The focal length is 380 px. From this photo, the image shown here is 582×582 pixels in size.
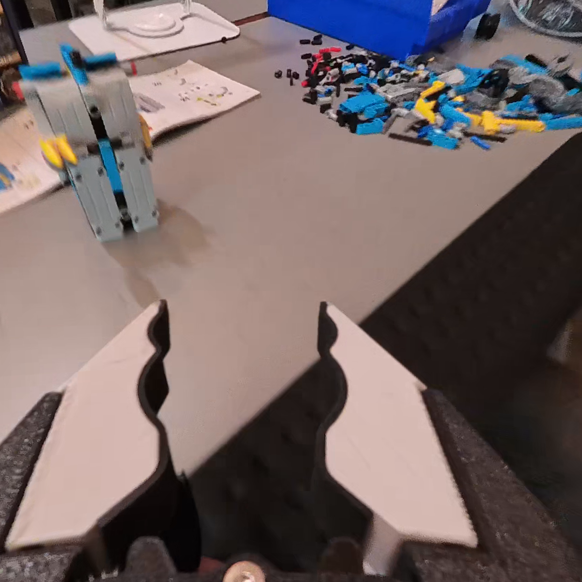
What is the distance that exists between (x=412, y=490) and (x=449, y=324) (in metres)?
0.219

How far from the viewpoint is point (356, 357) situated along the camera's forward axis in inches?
4.10

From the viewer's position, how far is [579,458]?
320 mm

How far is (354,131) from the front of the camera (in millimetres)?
467

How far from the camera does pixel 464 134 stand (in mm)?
485

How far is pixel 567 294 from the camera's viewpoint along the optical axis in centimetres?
29.9

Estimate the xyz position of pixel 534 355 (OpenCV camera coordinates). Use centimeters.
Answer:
(15.3, 4.5, 25.9)

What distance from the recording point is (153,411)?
94mm

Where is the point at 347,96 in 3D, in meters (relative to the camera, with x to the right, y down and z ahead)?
(0.063, -0.235, 0.520)

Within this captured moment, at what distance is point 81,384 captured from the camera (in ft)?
0.280

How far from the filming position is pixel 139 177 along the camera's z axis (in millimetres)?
294

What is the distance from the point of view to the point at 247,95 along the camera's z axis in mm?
496

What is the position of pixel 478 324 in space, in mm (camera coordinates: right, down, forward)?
(123, 26, 271)

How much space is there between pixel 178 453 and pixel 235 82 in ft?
1.561

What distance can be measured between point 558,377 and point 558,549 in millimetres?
398
